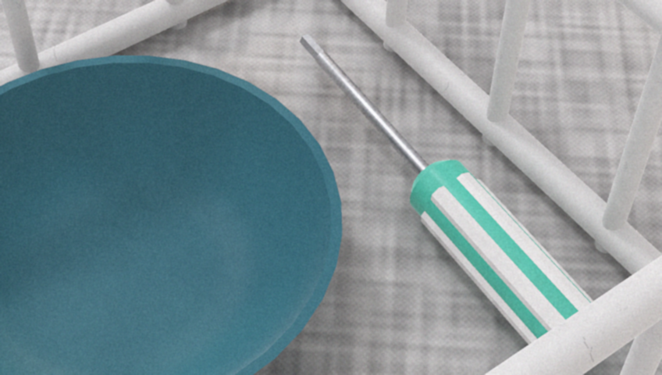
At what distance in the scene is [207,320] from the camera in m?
0.33

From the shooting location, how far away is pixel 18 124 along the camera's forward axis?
1.166ft

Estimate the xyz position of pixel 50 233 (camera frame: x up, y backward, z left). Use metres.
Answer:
(-0.013, -0.351, 0.081)

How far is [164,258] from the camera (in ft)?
1.14

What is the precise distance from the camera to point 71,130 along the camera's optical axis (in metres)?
0.36

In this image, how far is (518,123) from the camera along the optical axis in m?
0.39

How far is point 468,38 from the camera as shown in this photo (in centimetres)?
41.1

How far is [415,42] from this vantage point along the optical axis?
39.2 cm

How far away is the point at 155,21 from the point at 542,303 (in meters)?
0.16

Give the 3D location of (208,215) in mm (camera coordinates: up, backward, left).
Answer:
(-8, -356, 36)

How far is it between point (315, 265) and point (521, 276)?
5.6cm

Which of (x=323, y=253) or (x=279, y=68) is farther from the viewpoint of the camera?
(x=279, y=68)

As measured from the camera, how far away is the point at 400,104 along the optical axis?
0.39 m

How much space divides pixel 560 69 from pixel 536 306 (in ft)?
0.36

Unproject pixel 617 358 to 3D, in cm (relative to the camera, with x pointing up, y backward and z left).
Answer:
(-4.7, -33.3, -7.9)

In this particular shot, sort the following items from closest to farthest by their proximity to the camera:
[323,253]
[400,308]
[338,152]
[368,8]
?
1. [323,253]
2. [400,308]
3. [338,152]
4. [368,8]

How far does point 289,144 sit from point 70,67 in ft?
0.23

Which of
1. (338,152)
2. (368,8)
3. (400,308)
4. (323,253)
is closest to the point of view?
(323,253)

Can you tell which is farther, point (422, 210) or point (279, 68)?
point (279, 68)

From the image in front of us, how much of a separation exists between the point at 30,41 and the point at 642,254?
0.636 ft

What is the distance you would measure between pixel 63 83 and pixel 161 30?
0.179ft

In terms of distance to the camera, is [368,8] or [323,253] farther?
[368,8]

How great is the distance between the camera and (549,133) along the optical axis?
38.5 cm
